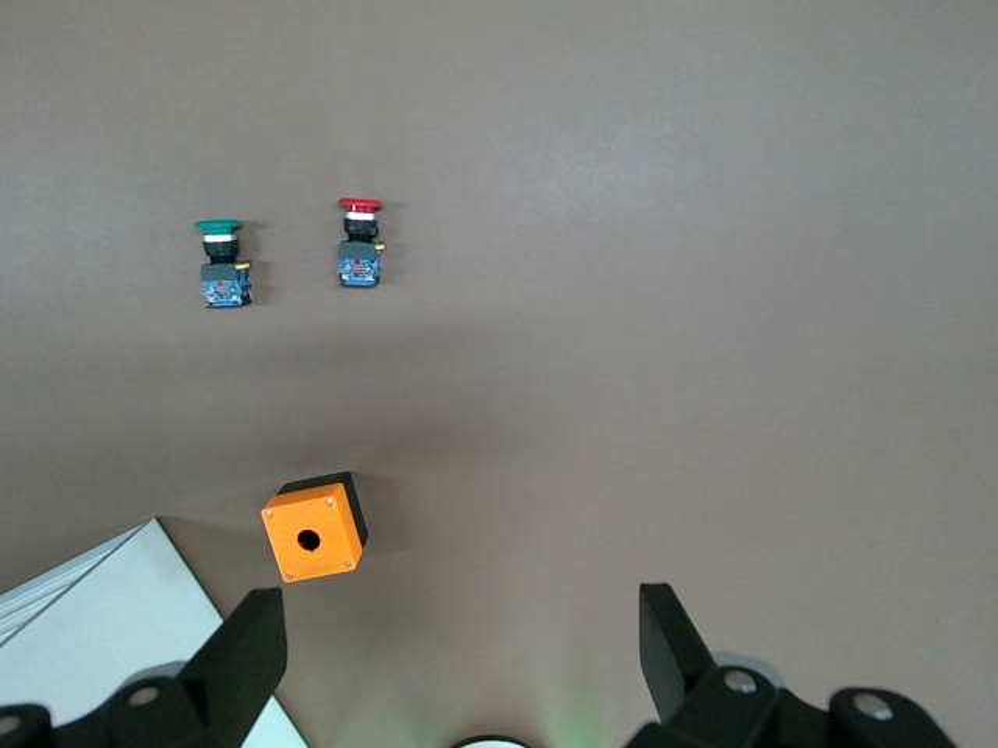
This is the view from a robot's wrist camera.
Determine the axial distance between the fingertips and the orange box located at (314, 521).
Along where the gripper points, the separation between its tips and the orange box located at (314, 521) is 38.6 centimetres.

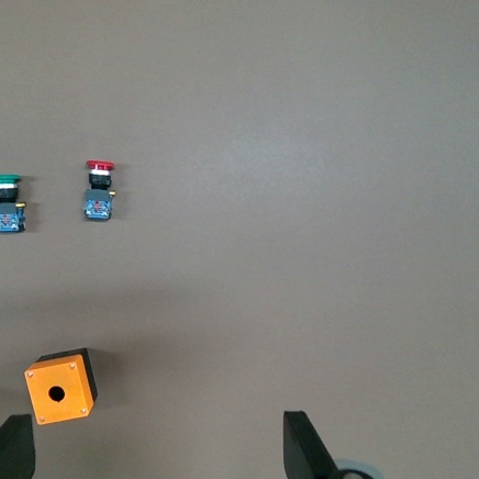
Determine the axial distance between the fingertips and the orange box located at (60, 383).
Along where the gripper points, the separation between its tips and the orange box located at (60, 383) is 39.0 centimetres.

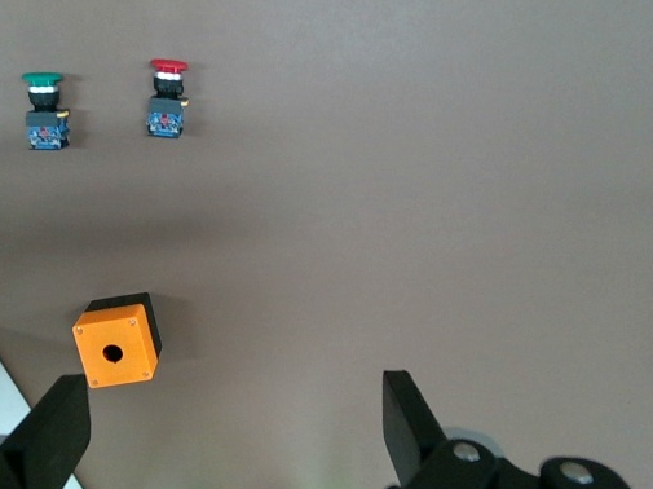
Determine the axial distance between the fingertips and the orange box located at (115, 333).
Along where the gripper points, the separation between its tips and the orange box located at (115, 333) is 36.2 centimetres.

